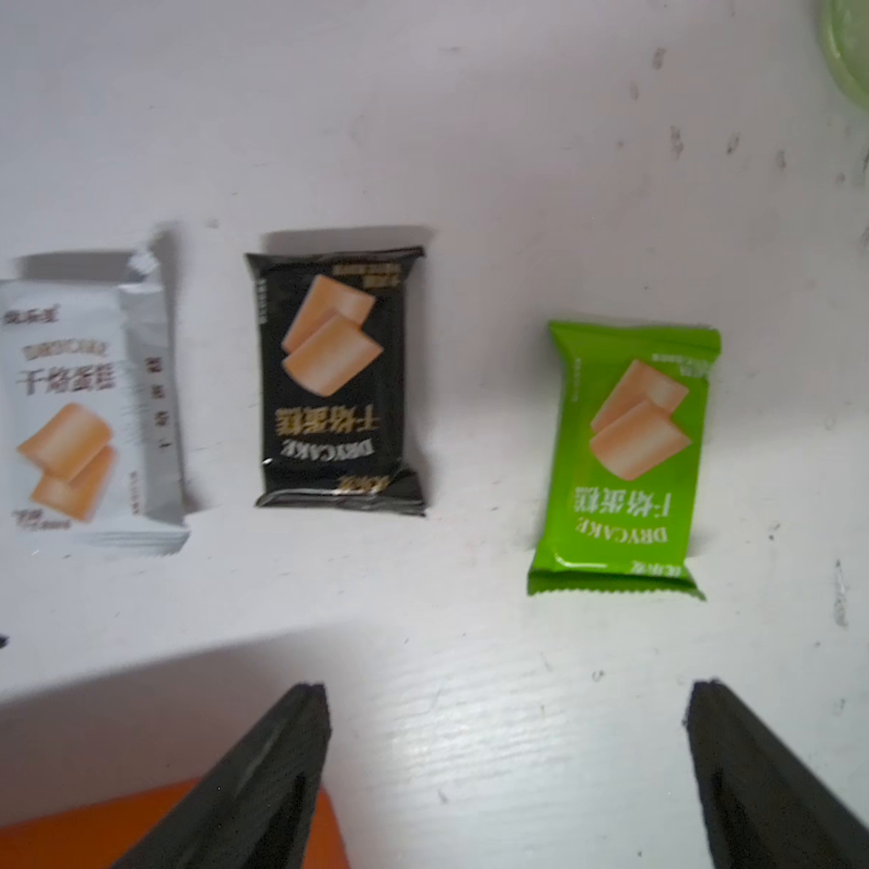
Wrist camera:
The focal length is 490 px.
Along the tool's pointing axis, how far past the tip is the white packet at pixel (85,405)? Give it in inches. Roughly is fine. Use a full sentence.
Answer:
Only counting the approach direction, the white packet at pixel (85,405) is forward of the fingertip plane by 3 in.
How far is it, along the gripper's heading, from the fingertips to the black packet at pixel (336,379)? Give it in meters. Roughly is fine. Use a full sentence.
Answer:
Along where the gripper points, the separation between its tips and the black packet at pixel (336,379) is 0.07 m.
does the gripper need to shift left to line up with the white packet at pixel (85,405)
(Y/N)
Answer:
Y
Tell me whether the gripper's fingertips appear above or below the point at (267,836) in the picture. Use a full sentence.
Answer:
In the picture, the gripper's fingertips are above the point at (267,836).
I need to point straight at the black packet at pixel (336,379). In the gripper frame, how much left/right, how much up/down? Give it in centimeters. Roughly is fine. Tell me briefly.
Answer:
Move the gripper 5 cm left and 4 cm up.
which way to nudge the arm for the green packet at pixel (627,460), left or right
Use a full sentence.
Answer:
With the gripper as reference, the green packet at pixel (627,460) sits to the right.
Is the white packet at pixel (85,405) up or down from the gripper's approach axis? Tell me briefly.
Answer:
Move the gripper up.
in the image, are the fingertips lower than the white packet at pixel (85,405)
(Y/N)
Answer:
Y.
